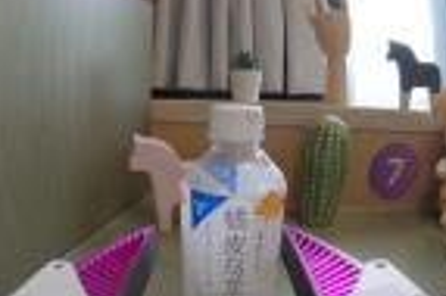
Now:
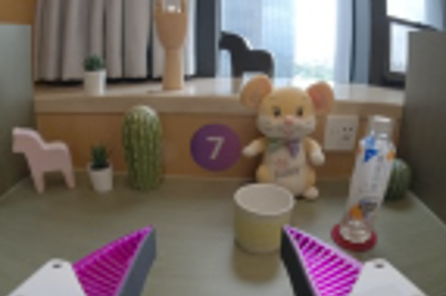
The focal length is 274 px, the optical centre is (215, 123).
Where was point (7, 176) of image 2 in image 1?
[108, 207]
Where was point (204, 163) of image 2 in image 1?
[380, 191]
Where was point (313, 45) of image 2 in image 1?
hidden
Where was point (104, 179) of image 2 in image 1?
hidden
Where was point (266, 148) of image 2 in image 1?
out of view
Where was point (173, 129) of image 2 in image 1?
[352, 149]
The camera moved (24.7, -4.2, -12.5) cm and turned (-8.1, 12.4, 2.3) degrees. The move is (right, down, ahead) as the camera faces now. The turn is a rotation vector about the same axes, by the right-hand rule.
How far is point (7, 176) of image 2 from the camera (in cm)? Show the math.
In image 1: (108, 207)
Lens distortion: too large to triangulate
Depth by eye ~ 51.6 cm
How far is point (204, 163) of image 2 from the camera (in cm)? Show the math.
In image 1: (380, 191)
Lens distortion: too large to triangulate
Depth by eye ~ 65.1 cm
